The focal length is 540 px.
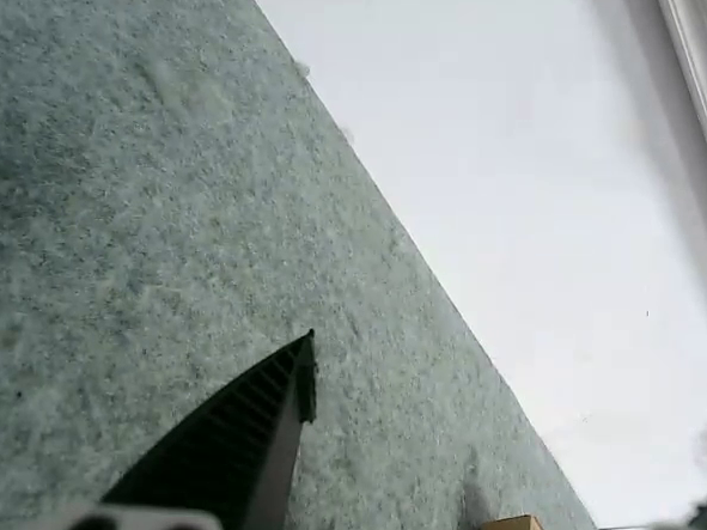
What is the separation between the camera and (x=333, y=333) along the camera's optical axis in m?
0.33

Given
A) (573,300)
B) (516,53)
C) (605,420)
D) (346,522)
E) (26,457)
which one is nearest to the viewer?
(26,457)

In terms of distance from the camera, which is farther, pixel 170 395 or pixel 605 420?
pixel 605 420

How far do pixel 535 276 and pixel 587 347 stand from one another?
10.0 cm

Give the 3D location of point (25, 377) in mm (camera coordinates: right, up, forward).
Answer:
(-103, -35, 167)

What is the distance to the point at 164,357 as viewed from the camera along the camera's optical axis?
0.703 ft

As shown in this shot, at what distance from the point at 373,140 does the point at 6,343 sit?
13.21 inches

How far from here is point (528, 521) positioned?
37.6 cm

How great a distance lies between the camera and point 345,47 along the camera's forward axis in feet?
1.35

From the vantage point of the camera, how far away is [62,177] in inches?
8.11

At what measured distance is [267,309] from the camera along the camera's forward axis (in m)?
0.28

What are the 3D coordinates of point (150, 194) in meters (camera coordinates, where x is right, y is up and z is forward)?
(-0.091, 0.032, 0.241)

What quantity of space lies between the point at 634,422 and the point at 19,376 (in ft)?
1.93

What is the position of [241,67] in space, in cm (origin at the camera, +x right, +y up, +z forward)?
(-7.3, 12.7, 35.0)

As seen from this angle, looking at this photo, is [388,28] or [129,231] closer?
[129,231]

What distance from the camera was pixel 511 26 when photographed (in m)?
0.39

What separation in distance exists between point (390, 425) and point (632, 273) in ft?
0.90

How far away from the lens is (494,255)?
491 millimetres

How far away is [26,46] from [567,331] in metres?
0.48

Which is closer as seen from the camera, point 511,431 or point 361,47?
point 361,47

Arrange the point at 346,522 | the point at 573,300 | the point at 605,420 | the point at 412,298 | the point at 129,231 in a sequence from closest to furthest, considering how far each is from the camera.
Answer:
the point at 129,231, the point at 346,522, the point at 412,298, the point at 573,300, the point at 605,420

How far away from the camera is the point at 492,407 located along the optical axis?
508 millimetres

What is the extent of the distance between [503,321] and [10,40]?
17.68 inches
